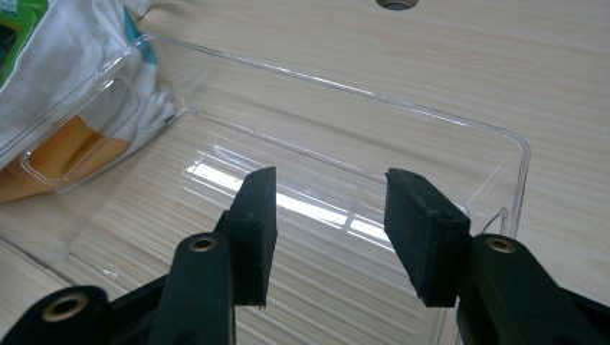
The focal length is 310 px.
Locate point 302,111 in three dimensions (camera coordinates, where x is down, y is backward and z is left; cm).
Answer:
(-5.4, -28.0, 0.1)

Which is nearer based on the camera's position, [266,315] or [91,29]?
[266,315]

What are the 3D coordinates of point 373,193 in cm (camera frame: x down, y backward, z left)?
(1.6, -22.9, -5.0)

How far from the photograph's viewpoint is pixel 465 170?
23.5cm

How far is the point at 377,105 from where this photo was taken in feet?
0.908

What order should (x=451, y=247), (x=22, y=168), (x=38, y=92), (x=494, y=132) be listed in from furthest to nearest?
1. (x=494, y=132)
2. (x=22, y=168)
3. (x=38, y=92)
4. (x=451, y=247)

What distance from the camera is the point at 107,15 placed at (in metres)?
0.244

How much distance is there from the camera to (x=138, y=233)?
0.225 meters

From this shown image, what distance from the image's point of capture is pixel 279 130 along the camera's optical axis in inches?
10.62

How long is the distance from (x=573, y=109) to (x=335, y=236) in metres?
0.229

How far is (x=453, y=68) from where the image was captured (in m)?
0.296

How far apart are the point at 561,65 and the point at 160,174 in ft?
1.220

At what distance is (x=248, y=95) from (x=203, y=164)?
83 millimetres

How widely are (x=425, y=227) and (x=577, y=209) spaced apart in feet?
0.686

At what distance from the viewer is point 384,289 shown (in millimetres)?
192

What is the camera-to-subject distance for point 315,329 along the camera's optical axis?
18.3cm

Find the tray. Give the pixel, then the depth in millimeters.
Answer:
[502, 144], 245 millimeters

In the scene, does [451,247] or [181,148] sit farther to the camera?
[181,148]
